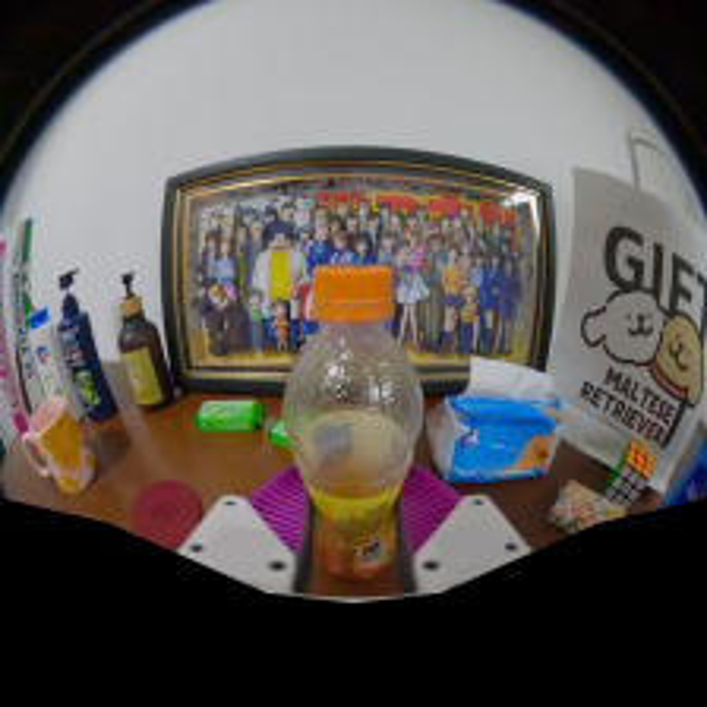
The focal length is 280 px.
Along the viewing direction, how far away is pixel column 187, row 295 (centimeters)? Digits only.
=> 36.0
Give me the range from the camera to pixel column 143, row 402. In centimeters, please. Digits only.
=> 31.9
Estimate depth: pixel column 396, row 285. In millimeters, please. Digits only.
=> 365
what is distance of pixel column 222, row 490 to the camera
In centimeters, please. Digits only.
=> 23.3
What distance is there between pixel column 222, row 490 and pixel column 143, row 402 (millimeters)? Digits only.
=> 214
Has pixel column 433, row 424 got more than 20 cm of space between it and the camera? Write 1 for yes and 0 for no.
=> 1
